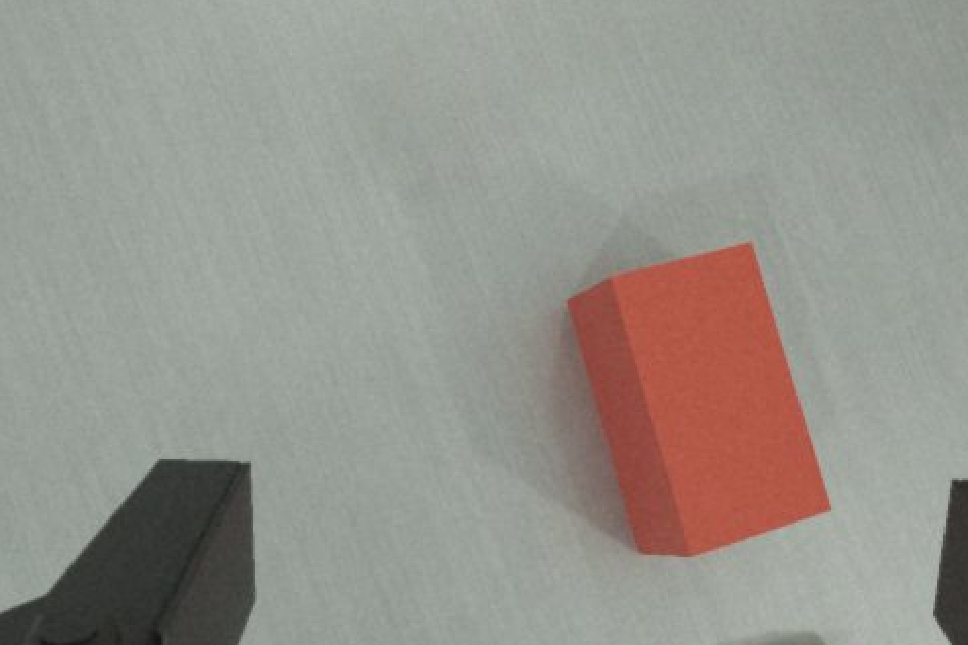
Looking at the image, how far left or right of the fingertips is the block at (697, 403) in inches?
Right 0.9 inches.

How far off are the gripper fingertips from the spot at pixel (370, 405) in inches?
4.0 inches.

